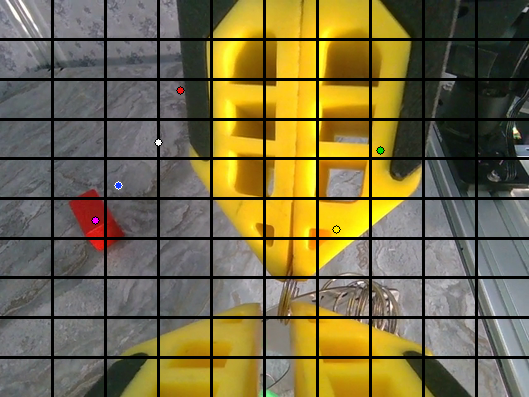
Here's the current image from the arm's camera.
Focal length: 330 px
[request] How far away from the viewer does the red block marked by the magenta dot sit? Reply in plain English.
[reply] Looks like 321 millimeters.
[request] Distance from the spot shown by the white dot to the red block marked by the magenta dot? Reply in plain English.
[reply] My estimate is 163 millimeters.
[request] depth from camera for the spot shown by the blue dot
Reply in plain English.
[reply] Maybe 396 millimeters.
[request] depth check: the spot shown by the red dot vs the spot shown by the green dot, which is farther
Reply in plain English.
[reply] the spot shown by the red dot
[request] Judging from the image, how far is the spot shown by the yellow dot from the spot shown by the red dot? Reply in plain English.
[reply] About 532 millimeters, straight-line.
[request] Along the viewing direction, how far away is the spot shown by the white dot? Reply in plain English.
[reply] It's roughly 449 millimeters from the lens.
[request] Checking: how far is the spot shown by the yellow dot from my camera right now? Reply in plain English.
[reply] Roughly 72 millimeters.
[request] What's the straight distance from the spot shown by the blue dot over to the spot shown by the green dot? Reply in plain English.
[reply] Roughly 391 millimeters in a straight line.
